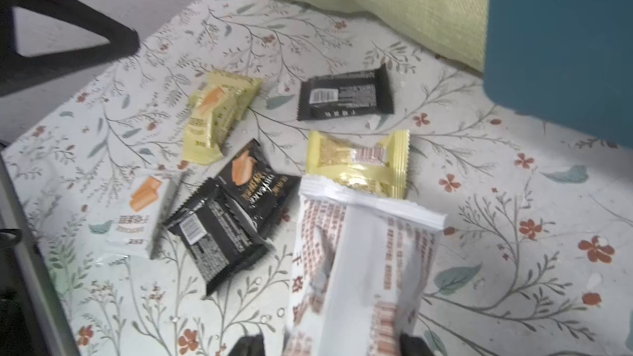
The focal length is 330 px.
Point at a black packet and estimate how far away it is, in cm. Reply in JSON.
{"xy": [345, 94], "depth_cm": 30.7}
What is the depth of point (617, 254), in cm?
19.9
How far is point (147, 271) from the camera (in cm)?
27.9
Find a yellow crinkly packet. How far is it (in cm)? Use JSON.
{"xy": [372, 169], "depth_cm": 24.2}
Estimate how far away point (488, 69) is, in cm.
9.7
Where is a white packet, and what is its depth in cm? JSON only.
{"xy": [365, 242], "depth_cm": 10.1}
